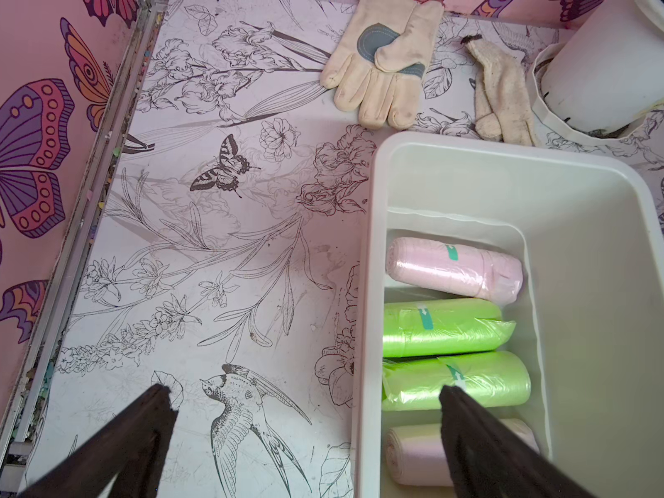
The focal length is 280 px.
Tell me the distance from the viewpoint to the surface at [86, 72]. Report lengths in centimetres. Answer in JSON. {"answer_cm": 35.1}
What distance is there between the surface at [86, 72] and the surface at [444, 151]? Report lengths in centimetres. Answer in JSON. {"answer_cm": 47.0}
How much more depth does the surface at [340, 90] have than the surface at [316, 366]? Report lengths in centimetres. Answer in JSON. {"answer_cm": 8.0}
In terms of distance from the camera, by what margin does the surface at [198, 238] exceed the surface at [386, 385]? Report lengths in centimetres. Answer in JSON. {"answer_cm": 6.1}
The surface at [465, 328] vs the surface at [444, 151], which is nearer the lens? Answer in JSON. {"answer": "surface at [444, 151]"}
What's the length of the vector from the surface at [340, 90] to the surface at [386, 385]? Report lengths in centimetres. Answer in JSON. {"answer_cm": 34.7}
